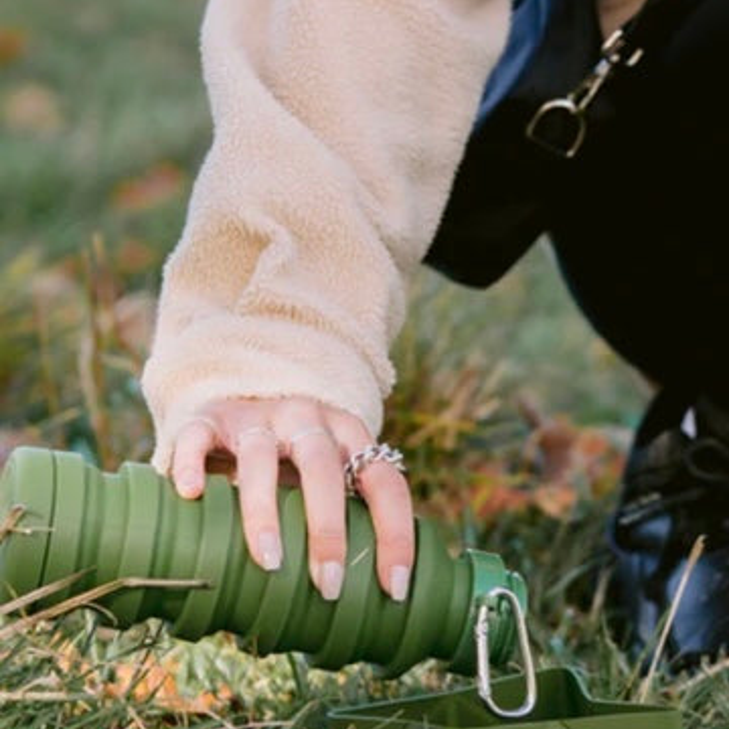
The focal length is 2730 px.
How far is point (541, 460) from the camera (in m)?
1.61
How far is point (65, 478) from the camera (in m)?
0.98
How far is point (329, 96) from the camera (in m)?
1.11
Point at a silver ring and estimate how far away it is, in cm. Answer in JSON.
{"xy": [371, 458], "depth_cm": 101.9}
